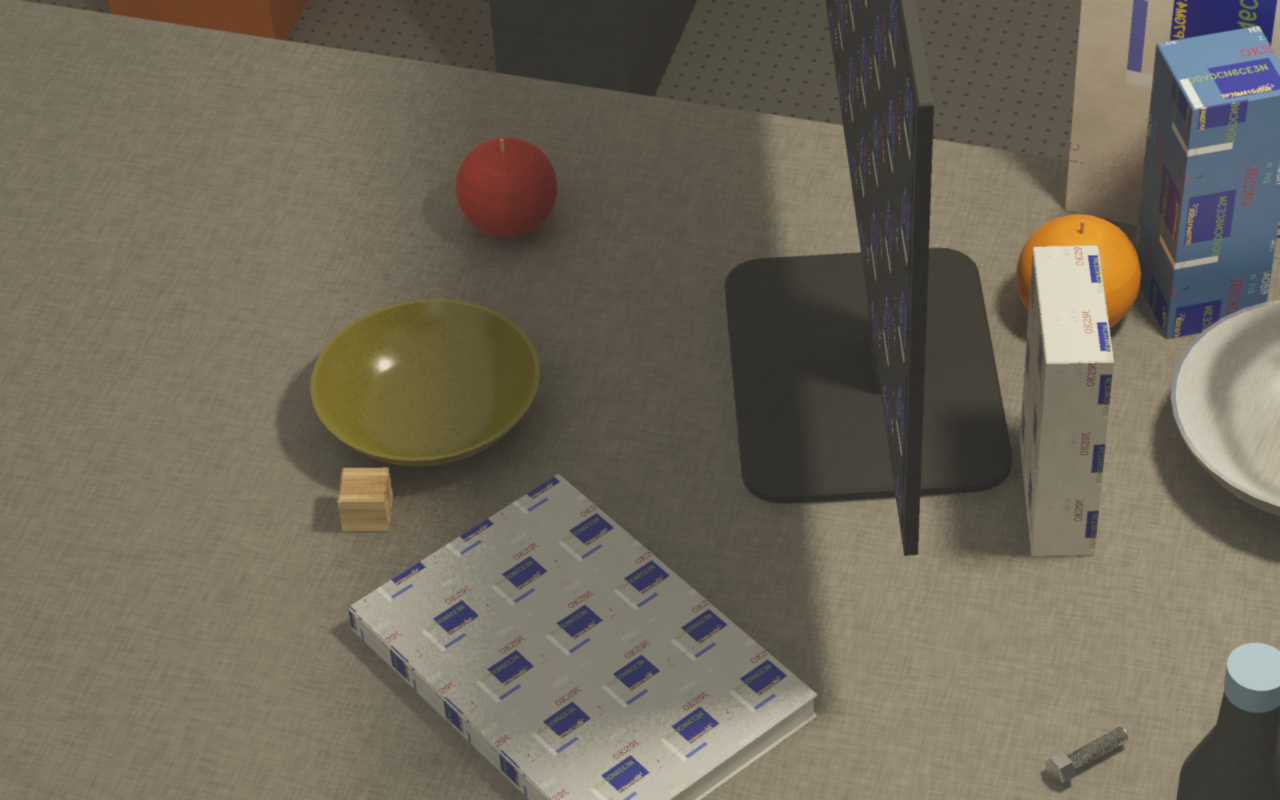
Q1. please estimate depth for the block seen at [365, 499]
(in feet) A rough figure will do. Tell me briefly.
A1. The block seen at [365, 499] sits 6 feet from the camera.

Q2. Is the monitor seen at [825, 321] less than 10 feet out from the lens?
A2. Yes.

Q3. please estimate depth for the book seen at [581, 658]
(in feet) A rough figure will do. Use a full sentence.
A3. The distance from the camera to the book seen at [581, 658] comes out to 6 feet.

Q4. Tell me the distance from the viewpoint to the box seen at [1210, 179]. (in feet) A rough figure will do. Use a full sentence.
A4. The box seen at [1210, 179] lies at roughly 6 feet from the camera.

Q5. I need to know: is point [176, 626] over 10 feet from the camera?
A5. No.

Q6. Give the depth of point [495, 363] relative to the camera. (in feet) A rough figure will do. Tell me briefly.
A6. The depth of point [495, 363] is 6 feet.

